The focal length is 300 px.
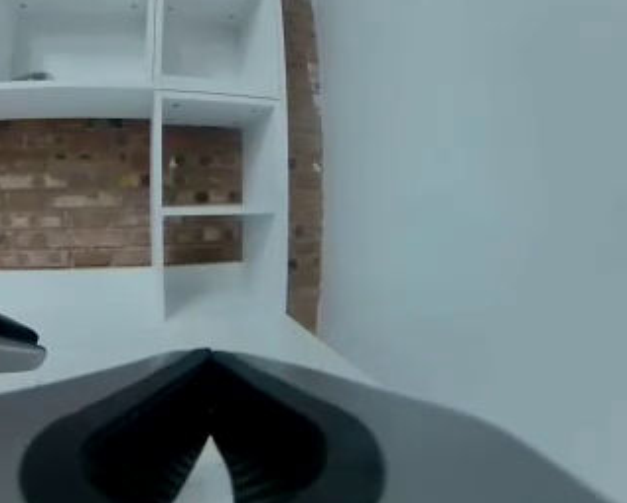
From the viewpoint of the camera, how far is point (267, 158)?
673 mm

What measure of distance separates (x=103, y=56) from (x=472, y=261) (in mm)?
1012

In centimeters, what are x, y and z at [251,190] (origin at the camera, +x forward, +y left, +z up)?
(76.8, 16.1, 16.1)

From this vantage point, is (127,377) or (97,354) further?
(97,354)

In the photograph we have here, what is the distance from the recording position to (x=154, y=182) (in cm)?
51.5

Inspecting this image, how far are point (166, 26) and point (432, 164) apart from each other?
787mm

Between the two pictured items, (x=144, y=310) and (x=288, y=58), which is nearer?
(x=144, y=310)

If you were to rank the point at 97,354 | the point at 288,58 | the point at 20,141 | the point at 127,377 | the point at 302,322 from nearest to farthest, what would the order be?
the point at 127,377
the point at 97,354
the point at 20,141
the point at 288,58
the point at 302,322

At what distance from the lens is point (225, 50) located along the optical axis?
717 mm

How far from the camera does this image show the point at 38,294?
563 millimetres

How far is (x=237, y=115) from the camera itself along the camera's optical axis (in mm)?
658

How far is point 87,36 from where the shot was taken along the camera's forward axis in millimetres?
509

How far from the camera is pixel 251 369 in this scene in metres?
0.097

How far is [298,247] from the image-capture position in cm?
104.1

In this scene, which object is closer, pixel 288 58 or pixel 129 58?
pixel 129 58

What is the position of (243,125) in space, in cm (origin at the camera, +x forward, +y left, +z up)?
(75.6, 18.1, 34.6)

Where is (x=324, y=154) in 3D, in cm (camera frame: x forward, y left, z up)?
(100.2, -4.6, 32.6)

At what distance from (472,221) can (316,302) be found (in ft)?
2.118

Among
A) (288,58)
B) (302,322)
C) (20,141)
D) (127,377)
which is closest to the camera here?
(127,377)

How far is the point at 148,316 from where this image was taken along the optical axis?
23.33 inches

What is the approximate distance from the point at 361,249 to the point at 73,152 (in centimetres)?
87.5

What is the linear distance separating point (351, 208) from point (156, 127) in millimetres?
611

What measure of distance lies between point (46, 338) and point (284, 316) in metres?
0.511
